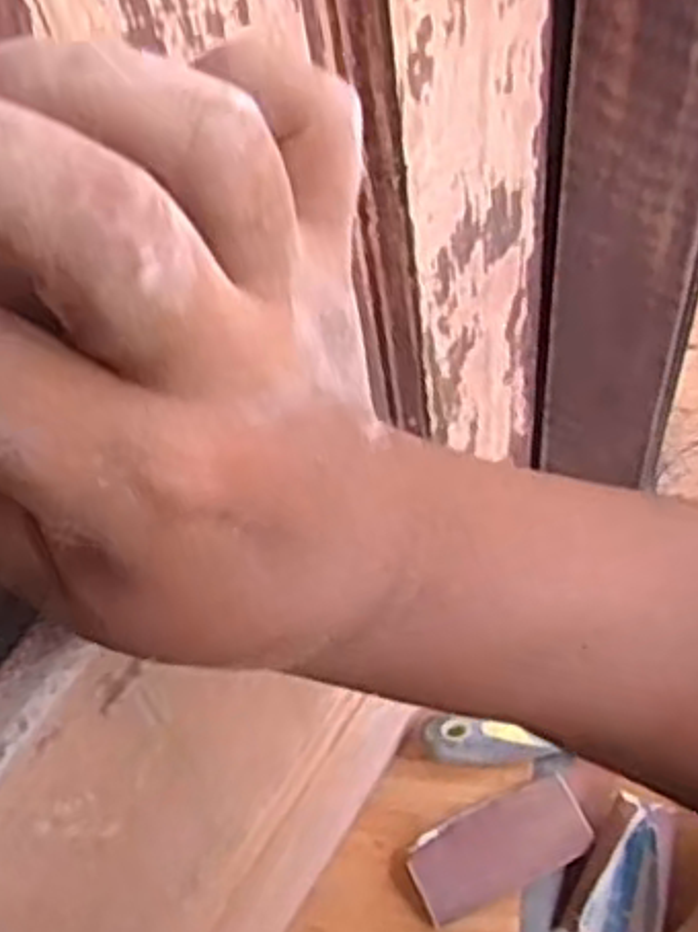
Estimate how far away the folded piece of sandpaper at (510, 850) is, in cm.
67.0
